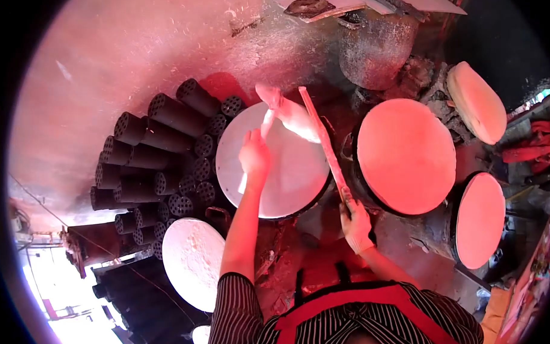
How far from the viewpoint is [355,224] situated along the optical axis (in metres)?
0.419

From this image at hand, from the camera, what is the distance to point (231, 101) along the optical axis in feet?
2.498

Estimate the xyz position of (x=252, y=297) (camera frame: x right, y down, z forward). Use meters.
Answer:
(-0.049, 0.241, 0.297)

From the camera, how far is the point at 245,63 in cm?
82.3

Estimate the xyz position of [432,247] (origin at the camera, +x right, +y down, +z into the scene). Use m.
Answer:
(0.737, 0.359, 0.582)

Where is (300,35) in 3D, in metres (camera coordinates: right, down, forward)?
(0.111, -0.704, 0.757)

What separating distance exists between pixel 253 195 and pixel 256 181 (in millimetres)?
34

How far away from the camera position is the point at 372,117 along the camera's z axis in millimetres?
505

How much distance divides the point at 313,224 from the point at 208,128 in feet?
3.323

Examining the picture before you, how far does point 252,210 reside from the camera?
0.416m

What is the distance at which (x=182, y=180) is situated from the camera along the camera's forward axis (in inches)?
30.21

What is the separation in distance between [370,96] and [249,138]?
819 mm

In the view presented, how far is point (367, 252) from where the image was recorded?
39.1 centimetres

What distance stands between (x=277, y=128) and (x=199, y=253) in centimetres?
50.4

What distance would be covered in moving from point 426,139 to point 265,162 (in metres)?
0.522

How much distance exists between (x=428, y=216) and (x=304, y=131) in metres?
0.702

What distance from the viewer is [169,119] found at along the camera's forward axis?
0.606m

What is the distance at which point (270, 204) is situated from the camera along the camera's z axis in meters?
0.548
